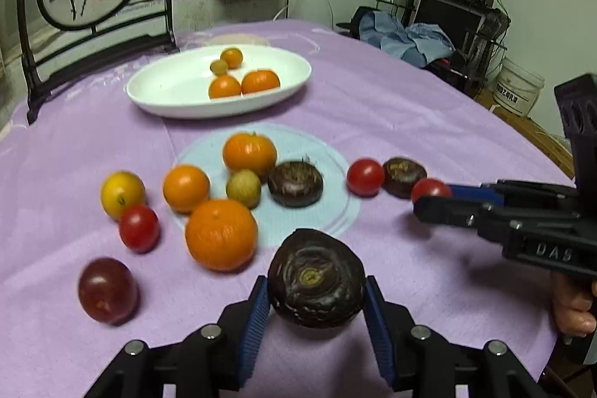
Prompt: If the yellow fruit at (121, 190) is towed to the left on screen, is it being pulled toward the red tomato at (366, 174)?
Response: no

Prompt: Exchanging the yellow fruit at (121, 190) with the red tomato at (366, 174), does the red tomato at (366, 174) travel toward the image's right or left side?
Response: left

